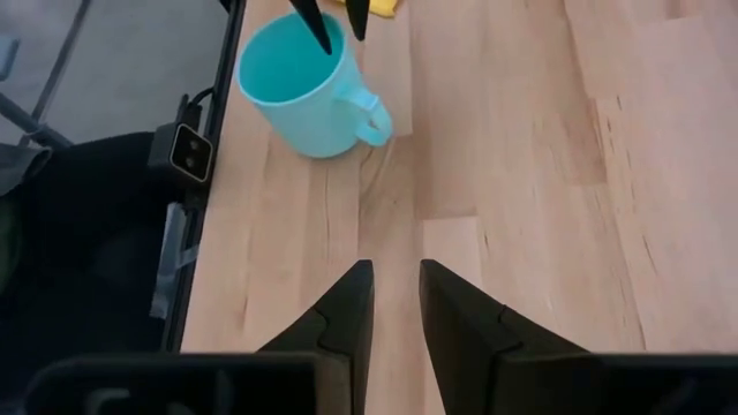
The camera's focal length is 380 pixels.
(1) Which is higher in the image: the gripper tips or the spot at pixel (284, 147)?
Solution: The spot at pixel (284, 147).
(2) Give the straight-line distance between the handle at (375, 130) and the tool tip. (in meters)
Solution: 0.202 m.
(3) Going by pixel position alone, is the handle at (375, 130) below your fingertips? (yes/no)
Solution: No.
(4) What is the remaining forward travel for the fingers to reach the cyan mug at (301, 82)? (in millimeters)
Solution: 234 mm.
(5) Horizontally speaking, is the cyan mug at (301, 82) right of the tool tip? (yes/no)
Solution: No.
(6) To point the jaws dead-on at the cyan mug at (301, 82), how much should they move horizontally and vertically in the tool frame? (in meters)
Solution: Left: 0.066 m, up: 0.046 m.
